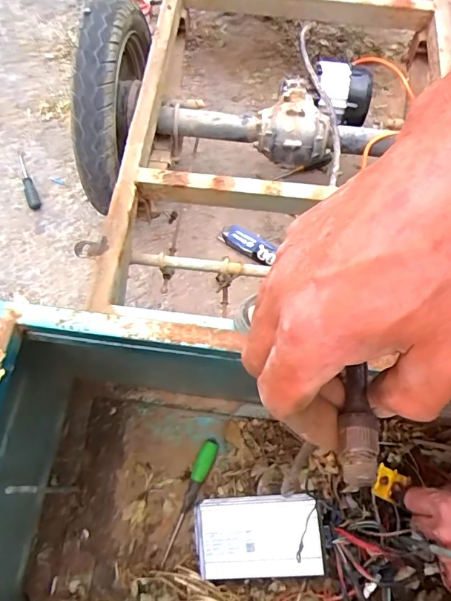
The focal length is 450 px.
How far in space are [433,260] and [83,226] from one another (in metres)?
1.041

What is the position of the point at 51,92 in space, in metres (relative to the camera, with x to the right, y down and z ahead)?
(-0.482, -0.576, 1.233)

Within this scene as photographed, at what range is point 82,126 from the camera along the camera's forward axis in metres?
0.750

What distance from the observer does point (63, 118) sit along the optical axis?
3.926ft

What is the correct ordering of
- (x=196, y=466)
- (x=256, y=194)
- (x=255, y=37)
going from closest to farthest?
1. (x=196, y=466)
2. (x=256, y=194)
3. (x=255, y=37)

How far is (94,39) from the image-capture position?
746mm

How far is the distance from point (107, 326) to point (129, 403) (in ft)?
1.052

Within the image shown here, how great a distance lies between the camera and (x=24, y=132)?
117.6 centimetres

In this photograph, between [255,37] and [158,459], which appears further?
[255,37]

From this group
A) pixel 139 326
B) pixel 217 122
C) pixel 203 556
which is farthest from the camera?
pixel 217 122

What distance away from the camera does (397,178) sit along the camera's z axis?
152mm

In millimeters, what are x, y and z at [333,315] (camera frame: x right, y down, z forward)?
(37, 5, 154)

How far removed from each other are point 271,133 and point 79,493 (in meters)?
0.741

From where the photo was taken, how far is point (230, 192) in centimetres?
74.5

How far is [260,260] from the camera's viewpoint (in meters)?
1.048

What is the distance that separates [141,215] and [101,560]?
55.5 cm

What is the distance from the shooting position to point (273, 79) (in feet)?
4.248

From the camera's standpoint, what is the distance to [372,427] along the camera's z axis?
0.192 meters

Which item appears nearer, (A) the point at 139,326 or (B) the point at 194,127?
(A) the point at 139,326

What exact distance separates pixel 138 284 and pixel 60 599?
2.060 feet

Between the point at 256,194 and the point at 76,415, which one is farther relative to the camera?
the point at 256,194

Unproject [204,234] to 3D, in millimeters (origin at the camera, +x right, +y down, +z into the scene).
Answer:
(-51, -160, 1083)

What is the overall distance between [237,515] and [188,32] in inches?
40.02
